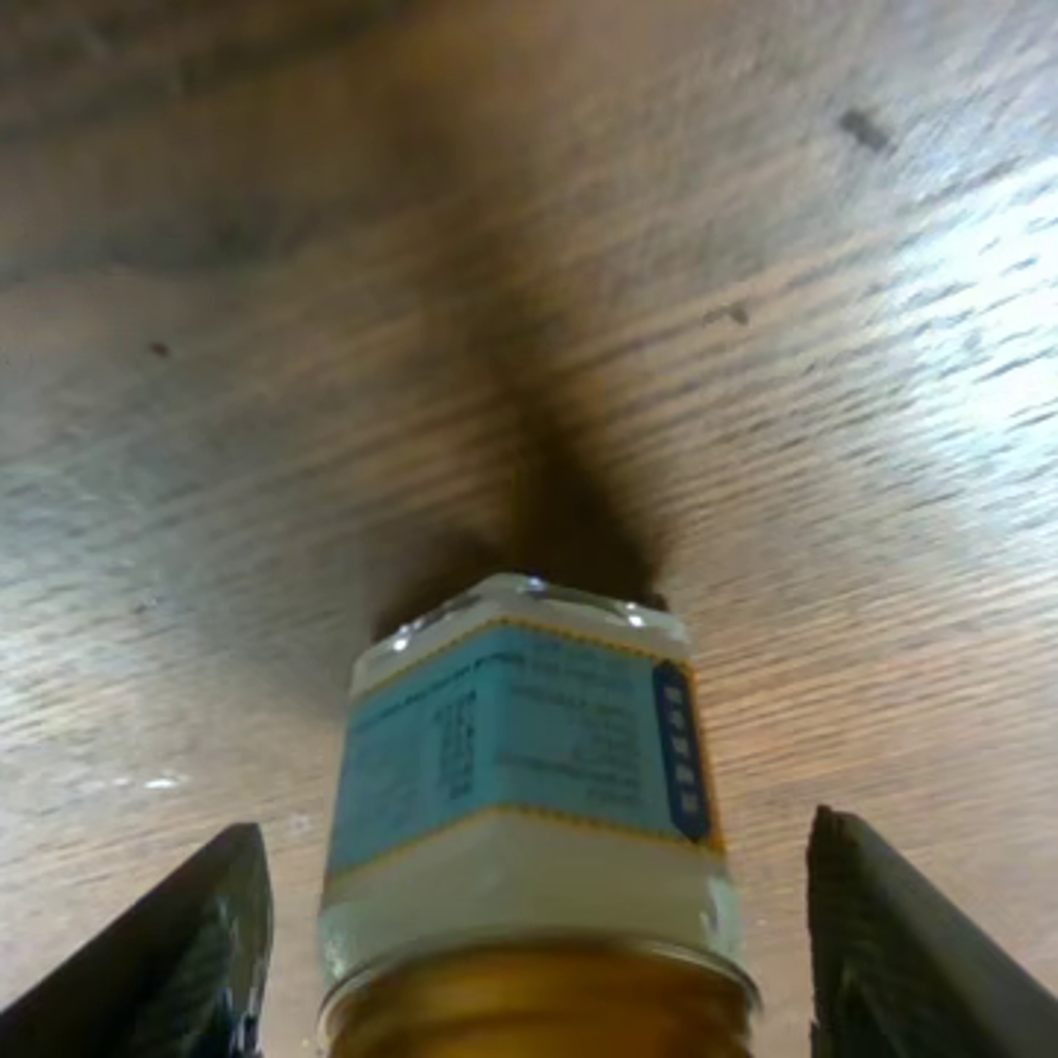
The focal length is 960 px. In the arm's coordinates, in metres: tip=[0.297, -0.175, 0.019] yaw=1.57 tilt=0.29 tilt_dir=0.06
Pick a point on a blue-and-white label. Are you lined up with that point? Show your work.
Blue-and-white label: pixel (533, 721)
Going straight down, the gripper lands at: (498, 655)
Error right in the image ≈ 0.003 m
Error up in the image ≈ 0.016 m (measured in the arm's xy plane; from this camera angle, the point appears below the landing spot)
Image right, in the arm's axes = (cos(yaw), sin(yaw)) = (cos(1.57), sin(1.57)) = (0.001, 1.000)
Image up, in the arm's axes = (-sin(yaw), cos(yaw)) = (-1.000, 0.001)
Move = error right * image right + error up * image up = 0.003 * (0.001, 1.000) + 0.016 * (-1.000, 0.001) = (-0.016, 0.003) m
Target = tip + move = (0.297, -0.175) + (-0.016, 0.003) = (0.281, -0.172) m
Distance to move = sqrt((-0.016)^2 + 0.003^2) = 0.016 m
Lined up (within 0.02 m)? 0.016 < 0.02, so yes
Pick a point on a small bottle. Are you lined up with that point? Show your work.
Small bottle: pixel (527, 891)
Going straight down, the gripper lands at: (498, 655)
Error right in the image ≈ 0.002 m
Error up in the image ≈ 0.015 m (measured in the arm's xy plane; from this camera angle, the point appears below the landing spot)
Image right, in the arm's axes = (cos(yaw), sin(yaw)) = (cos(1.57), sin(1.57)) = (0.001, 1.000)
Image up, in the arm's axes = (-sin(yaw), cos(yaw)) = (-1.000, 0.001)
Move = error right * image right + error up * image up = 0.002 * (0.001, 1.000) + 0.015 * (-1.000, 0.001) = (-0.015, 0.002) m
Target = tip + move = (0.297, -0.175) + (-0.015, 0.002) = (0.282, -0.173) m
Distance to move = sqrt((-0.015)^2 + 0.002^2) = 0.015 m
Lined up (within 0.02 m)? 0.015 < 0.02, so yes
